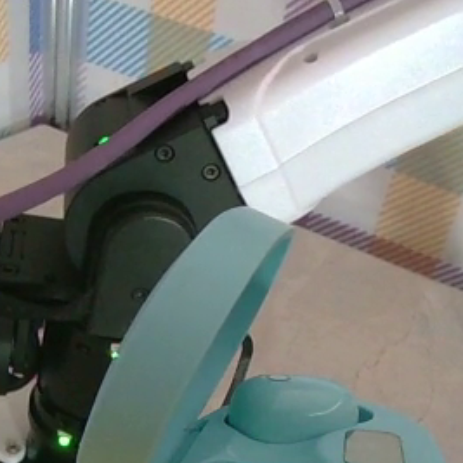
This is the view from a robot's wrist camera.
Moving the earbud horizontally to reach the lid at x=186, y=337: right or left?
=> left
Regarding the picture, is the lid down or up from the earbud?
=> up
